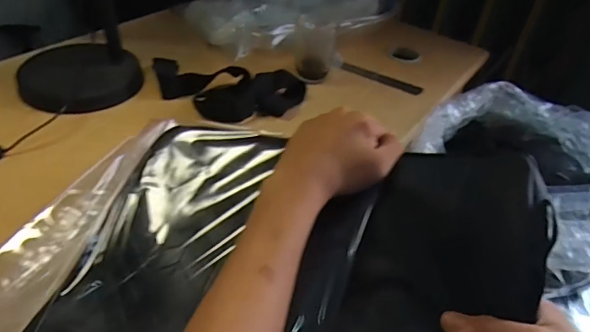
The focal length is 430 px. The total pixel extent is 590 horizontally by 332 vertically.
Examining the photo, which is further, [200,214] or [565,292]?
[565,292]

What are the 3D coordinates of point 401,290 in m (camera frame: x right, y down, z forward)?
(0.077, 0.090, 0.311)

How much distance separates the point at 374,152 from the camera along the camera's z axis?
0.35 m

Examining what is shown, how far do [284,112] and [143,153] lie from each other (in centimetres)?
24.4

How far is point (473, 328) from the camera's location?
0.29 meters

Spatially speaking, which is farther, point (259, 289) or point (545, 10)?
point (545, 10)

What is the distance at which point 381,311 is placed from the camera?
30.5cm

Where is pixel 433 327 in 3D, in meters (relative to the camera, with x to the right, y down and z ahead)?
(0.095, 0.111, 0.295)

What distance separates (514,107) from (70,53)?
28.32 inches

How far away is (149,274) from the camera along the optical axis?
35.1 centimetres

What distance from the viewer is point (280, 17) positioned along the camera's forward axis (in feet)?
2.73

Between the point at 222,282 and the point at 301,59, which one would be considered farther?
the point at 301,59

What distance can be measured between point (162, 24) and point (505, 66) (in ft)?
2.72

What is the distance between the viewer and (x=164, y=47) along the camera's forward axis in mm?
796

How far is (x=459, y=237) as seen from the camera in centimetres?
31.3

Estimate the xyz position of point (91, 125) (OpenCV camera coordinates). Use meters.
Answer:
(-0.265, -0.053, 0.560)

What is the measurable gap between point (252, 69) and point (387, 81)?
0.23 m

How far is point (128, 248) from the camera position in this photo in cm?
36.6

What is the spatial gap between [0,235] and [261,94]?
1.205 feet

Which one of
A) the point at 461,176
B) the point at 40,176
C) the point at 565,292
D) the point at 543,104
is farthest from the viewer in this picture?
the point at 543,104

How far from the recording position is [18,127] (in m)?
0.57

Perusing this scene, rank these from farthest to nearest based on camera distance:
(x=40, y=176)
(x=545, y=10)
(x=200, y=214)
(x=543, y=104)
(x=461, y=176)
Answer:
(x=545, y=10)
(x=543, y=104)
(x=40, y=176)
(x=200, y=214)
(x=461, y=176)
